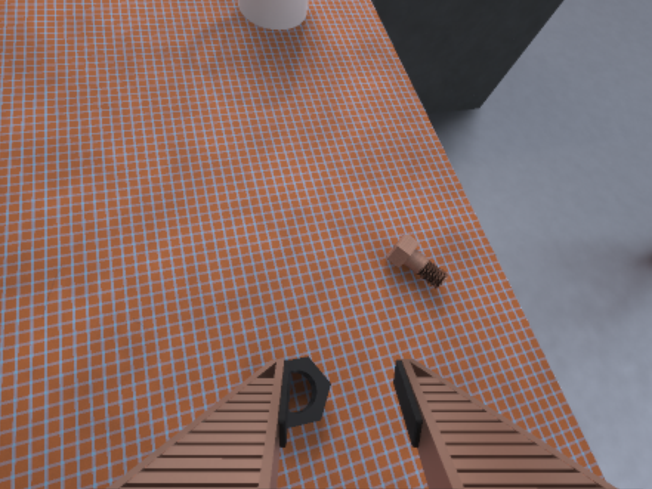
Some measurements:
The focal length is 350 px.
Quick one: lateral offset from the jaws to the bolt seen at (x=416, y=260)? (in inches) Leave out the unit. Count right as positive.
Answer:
+2.8
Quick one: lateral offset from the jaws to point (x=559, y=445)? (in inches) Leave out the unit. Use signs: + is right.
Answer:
+6.6
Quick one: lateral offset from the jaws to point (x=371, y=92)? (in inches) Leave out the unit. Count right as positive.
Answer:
+2.1
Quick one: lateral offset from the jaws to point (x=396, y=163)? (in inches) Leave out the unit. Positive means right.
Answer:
+2.8
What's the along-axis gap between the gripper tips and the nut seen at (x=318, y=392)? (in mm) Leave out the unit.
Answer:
78
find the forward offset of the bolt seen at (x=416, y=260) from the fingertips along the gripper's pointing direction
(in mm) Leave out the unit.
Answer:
155
